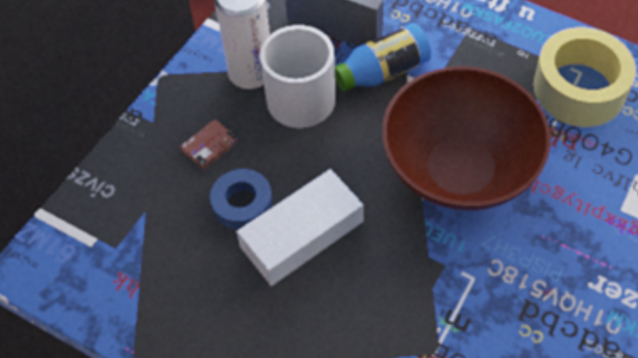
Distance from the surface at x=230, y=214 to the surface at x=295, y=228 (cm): 7.5
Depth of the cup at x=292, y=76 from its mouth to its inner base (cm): 7.8
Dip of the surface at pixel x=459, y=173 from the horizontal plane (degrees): 0
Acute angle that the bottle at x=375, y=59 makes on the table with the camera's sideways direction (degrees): 29
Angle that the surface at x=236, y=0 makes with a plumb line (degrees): 89
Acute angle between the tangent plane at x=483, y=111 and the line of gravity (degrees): 43
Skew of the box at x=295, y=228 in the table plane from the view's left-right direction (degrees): 37
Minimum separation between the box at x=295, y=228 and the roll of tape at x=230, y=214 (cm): 1.1
